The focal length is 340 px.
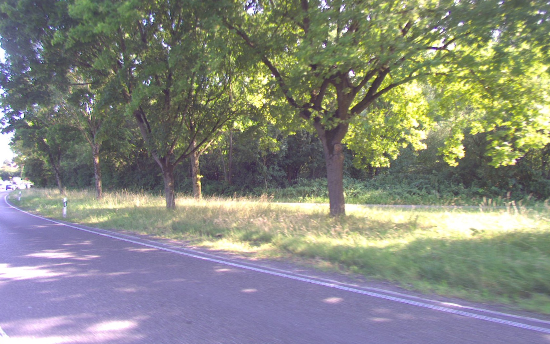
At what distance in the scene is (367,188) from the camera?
28.4 metres

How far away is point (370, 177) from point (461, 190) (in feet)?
33.7

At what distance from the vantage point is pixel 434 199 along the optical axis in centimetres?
2266

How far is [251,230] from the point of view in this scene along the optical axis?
9726mm

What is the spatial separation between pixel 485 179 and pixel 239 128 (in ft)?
57.0

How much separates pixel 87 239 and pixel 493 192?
23575 mm

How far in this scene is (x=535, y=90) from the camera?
392 inches

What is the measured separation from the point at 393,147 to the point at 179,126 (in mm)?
11410

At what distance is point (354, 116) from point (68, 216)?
15782 millimetres

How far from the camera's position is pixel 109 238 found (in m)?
9.41

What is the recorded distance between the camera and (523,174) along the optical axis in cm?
2273

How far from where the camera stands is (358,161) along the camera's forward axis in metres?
19.0

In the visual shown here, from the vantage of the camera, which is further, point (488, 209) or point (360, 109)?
point (488, 209)

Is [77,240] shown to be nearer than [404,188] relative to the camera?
Yes

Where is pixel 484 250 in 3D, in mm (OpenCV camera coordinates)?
(4221, 1535, 6954)

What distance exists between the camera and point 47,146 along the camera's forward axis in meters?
32.1

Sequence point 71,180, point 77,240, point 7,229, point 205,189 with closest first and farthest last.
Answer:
point 77,240, point 7,229, point 205,189, point 71,180

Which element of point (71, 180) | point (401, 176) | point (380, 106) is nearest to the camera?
point (380, 106)

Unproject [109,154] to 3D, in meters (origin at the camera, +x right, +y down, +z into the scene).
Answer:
(-18.18, -1.85, 36.19)

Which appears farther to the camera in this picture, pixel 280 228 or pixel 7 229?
pixel 7 229

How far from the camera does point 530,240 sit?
290 inches

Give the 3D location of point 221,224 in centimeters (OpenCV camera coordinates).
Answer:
(-167, 159, 1027)

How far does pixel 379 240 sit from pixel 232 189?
77.8 ft
